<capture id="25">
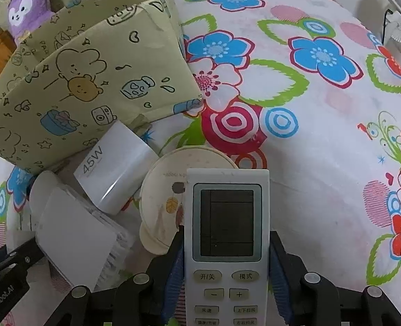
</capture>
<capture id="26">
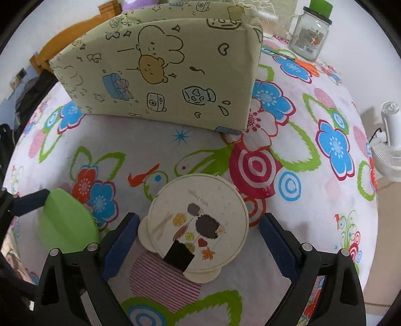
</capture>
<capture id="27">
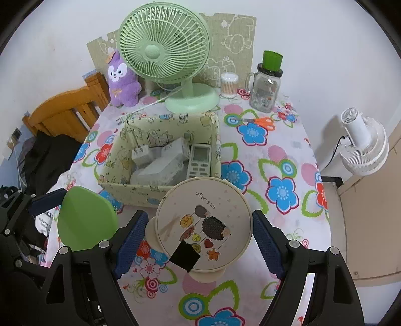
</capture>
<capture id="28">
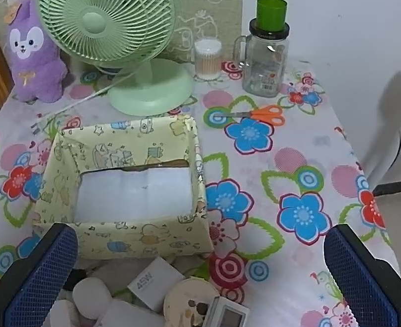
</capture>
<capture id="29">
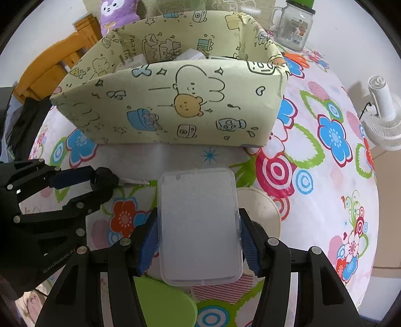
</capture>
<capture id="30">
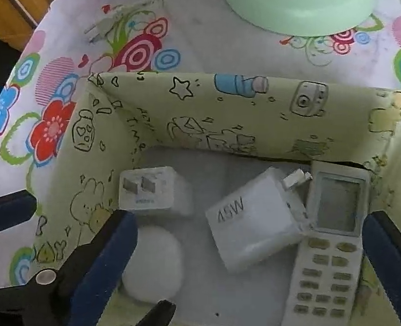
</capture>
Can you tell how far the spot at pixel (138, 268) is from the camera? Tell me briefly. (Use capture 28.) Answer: Somewhere near 36.9 centimetres.
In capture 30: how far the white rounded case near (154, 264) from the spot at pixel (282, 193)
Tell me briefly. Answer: They're about 9.9 centimetres apart.
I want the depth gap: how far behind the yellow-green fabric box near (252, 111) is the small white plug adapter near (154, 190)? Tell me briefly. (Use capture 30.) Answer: It's 2.9 centimetres deeper.
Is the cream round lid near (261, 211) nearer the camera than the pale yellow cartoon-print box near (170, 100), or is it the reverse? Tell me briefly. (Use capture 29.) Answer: The nearer one is the pale yellow cartoon-print box.
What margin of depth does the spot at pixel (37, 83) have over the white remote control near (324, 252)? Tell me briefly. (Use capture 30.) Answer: It's 14.7 centimetres farther away.
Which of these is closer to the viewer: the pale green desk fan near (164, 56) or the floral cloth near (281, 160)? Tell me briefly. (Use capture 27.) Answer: Going with the pale green desk fan.
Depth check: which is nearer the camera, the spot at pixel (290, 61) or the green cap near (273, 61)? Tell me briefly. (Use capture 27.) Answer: the green cap near (273, 61)
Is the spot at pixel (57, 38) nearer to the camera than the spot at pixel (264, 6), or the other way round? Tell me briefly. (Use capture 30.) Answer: The nearer one is the spot at pixel (264, 6).
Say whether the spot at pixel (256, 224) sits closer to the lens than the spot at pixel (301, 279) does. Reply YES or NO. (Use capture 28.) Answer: NO
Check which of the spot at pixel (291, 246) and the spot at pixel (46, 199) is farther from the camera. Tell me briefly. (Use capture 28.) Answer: The spot at pixel (291, 246) is the farther one.
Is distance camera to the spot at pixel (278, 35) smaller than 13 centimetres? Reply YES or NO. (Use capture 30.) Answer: NO
